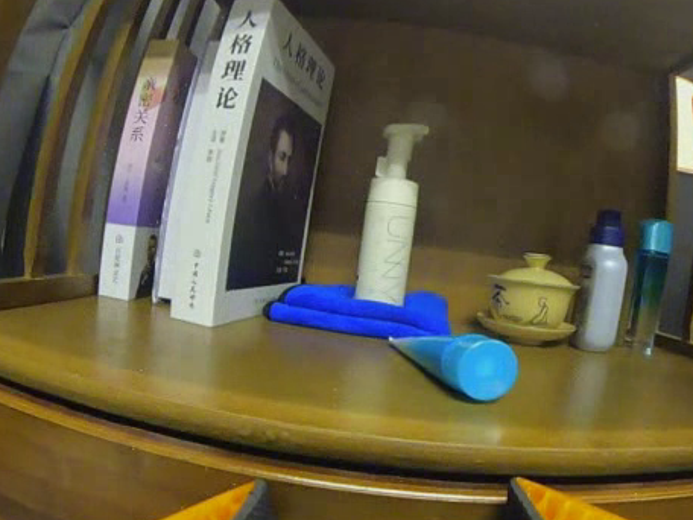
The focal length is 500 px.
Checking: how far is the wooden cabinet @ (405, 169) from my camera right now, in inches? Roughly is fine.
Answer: The wooden cabinet @ (405, 169) sits about 16 in away.
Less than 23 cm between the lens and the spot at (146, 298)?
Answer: no
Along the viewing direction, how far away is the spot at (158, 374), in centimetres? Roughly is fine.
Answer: Close to 19 cm.
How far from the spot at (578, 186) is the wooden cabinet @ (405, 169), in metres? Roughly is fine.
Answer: I get 0.22 m.
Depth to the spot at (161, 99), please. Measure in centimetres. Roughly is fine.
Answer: Looks like 34 cm.
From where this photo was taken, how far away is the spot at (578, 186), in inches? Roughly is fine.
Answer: About 19 in.
